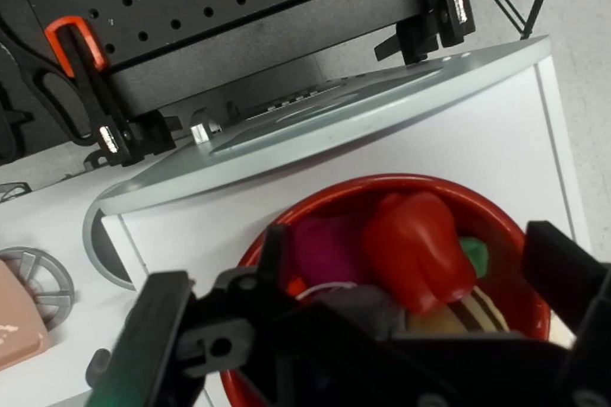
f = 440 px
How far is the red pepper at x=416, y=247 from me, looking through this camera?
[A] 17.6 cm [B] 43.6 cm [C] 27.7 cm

A

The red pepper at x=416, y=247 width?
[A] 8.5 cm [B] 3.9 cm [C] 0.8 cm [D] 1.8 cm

B

